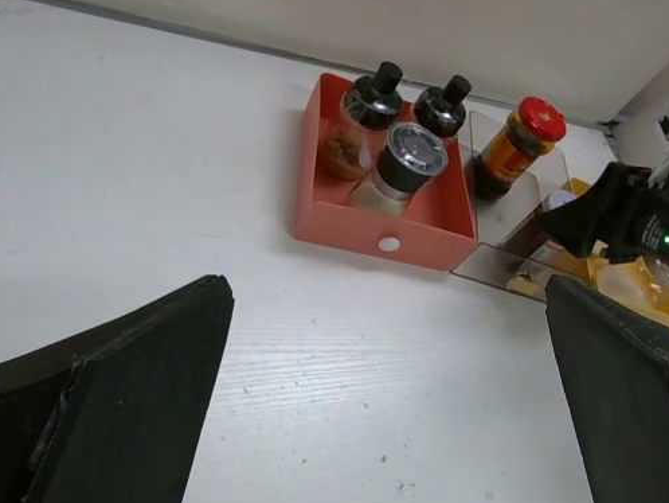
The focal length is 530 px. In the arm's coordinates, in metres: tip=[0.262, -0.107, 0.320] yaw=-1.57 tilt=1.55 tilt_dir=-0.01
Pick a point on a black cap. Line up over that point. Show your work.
Black cap: at (387, 75)
Spot straight below the gripper: (204, 493)
Offset right in the image ≈ 0.072 m
Offset up in the image ≈ 0.352 m
Image right, in the arm's axes = (cos(yaw), sin(yaw)) = (cos(-1.57), sin(-1.57)) = (0.001, -1.000)
Image up, in the arm's axes = (-sin(yaw), cos(yaw)) = (1.000, 0.001)
Move = offset right × image right + offset up × image up = 0.072 × (0.001, -1.000) + 0.352 × (1.000, 0.001) = (0.352, -0.072) m
Target = tip + move = (0.262, -0.107) + (0.352, -0.072) = (0.614, -0.179) m
Length of the move = √(0.352² + (-0.072)²) = 0.359 m
Lined up before moving (within 0.02 m)? 0.359 ≥ 0.02, so no
